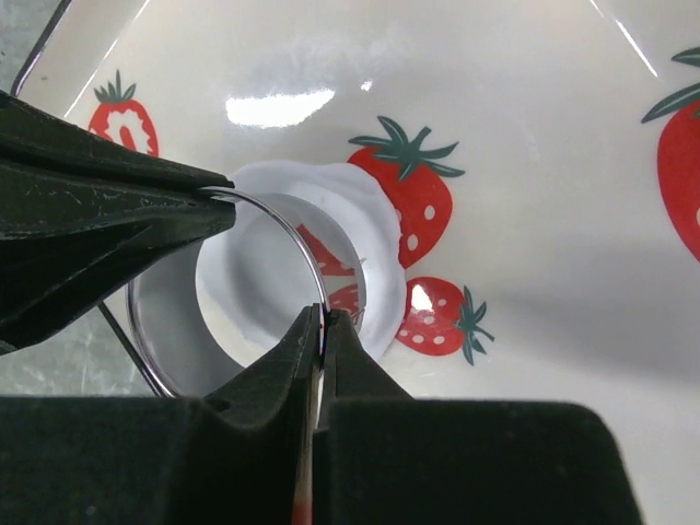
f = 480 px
Prompt: Estimate how far the surface at <342, 382> lies from the surface at <65, 214> in the physical scene.
Response: 77 mm

Prompt: Tell which is farther away: the surface at <333, 382> or the surface at <65, 214>.
Response: The surface at <65, 214>

Prompt: Judging by depth only, is the surface at <489, 118> nearer to the viewer than the surface at <342, 382>?
Response: No

Prompt: For this image, is the camera closer to the surface at <428, 186> or not, when compared with the surface at <230, 447>?
Response: No

